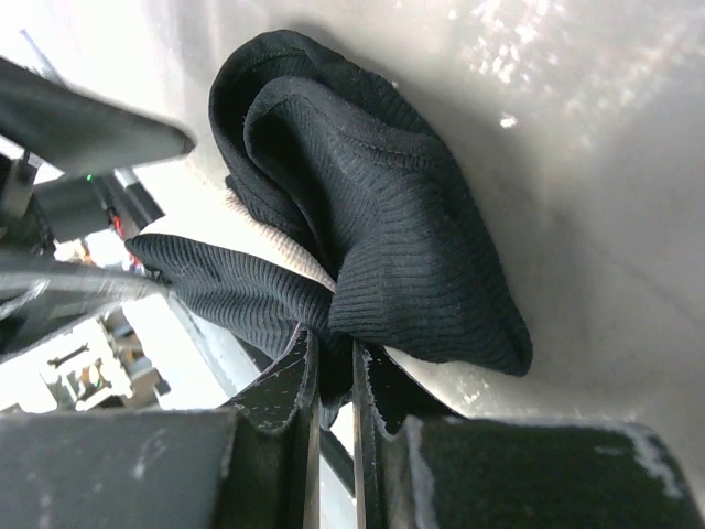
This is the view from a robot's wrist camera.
depth reading for the spot at (584, 378): 3.6 inches.
farther from viewpoint the spot at (466, 192) vs the spot at (109, 90): The spot at (109, 90).
distance camera to the spot at (368, 248): 4.2 inches.
